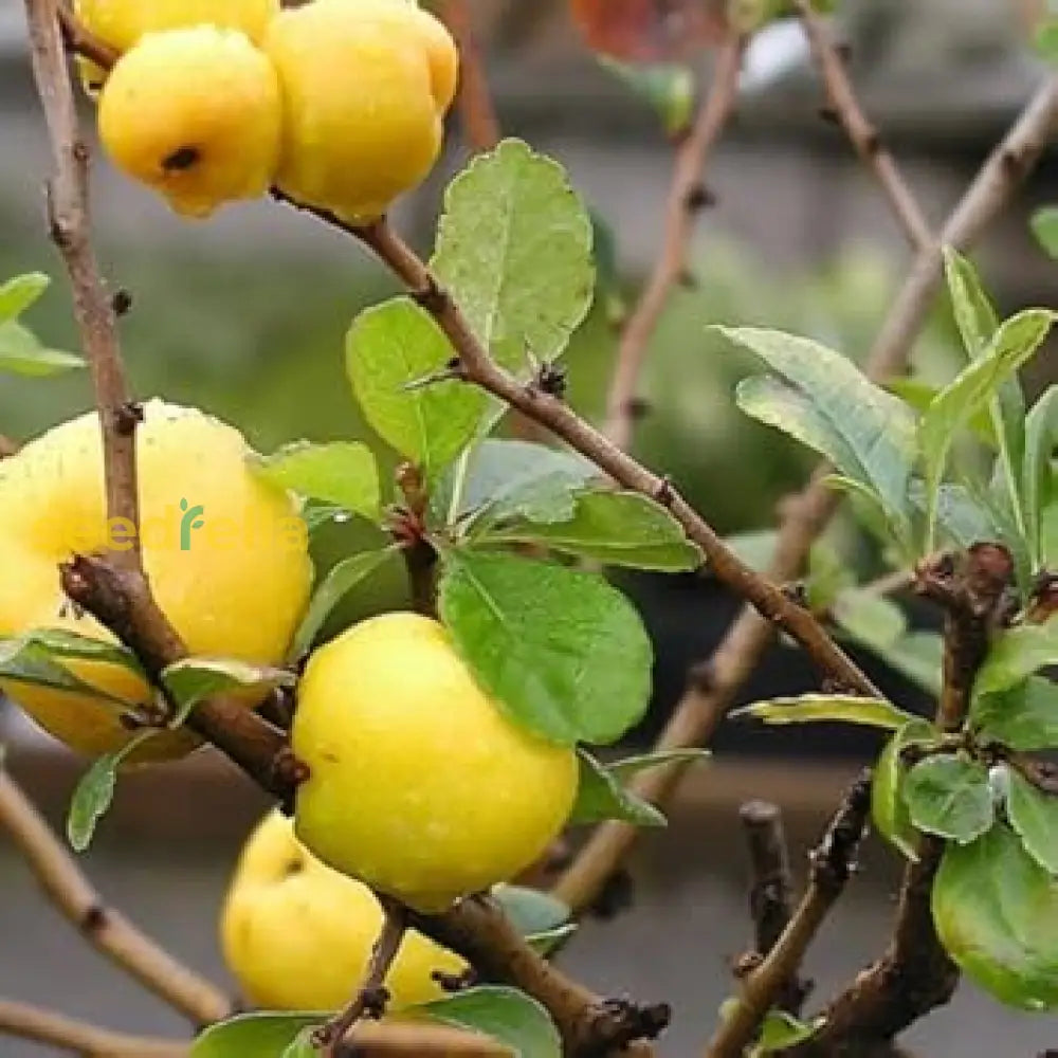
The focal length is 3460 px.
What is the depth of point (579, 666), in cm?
50.5
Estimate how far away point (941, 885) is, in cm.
50.9
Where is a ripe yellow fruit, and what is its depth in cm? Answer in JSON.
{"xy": [420, 768], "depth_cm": 49.2}
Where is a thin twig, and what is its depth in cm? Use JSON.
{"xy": [604, 454], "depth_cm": 50.5}
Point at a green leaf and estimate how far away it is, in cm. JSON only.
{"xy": [1007, 390], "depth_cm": 53.2}
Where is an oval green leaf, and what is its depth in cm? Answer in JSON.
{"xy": [549, 643], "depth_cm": 50.6}
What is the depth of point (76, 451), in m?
0.513
